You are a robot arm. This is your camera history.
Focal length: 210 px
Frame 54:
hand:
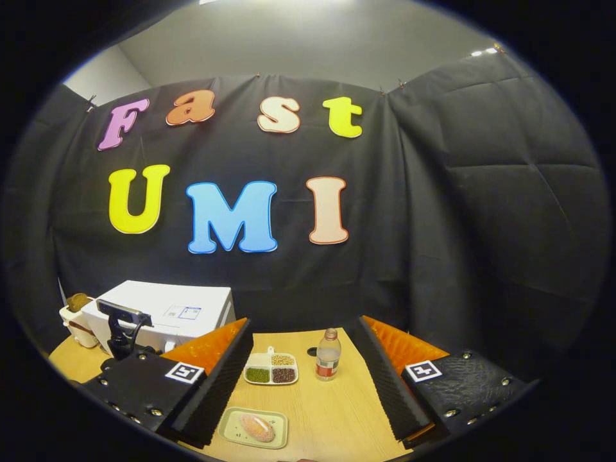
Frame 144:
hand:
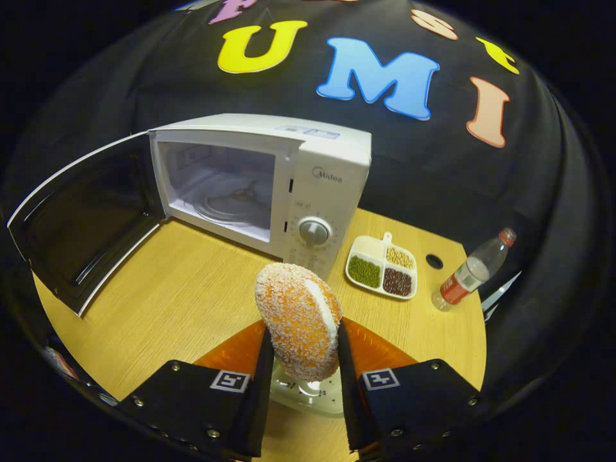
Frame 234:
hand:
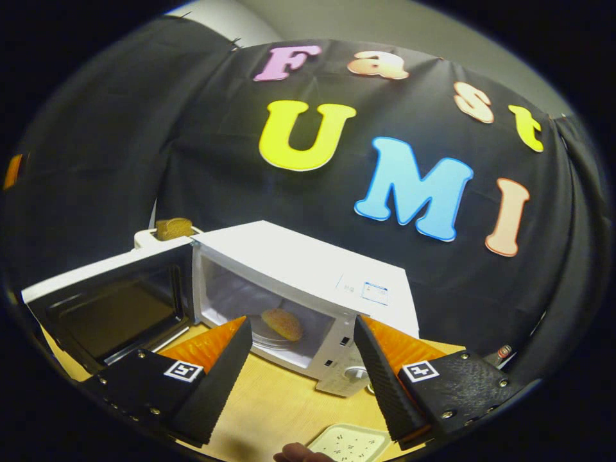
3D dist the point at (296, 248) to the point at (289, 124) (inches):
20
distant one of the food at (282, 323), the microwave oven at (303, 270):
food
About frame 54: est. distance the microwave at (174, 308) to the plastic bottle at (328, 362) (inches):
16
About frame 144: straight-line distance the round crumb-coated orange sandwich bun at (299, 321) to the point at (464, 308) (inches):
18
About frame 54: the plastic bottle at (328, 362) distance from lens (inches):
16
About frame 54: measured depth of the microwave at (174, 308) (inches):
16
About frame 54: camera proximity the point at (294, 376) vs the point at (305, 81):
point at (294, 376)
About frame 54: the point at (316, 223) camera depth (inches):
31
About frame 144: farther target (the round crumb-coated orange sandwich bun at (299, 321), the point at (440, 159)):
point at (440, 159)
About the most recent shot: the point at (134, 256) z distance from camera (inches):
7
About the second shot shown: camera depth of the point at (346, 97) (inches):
18
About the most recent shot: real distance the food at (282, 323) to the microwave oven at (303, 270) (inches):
6
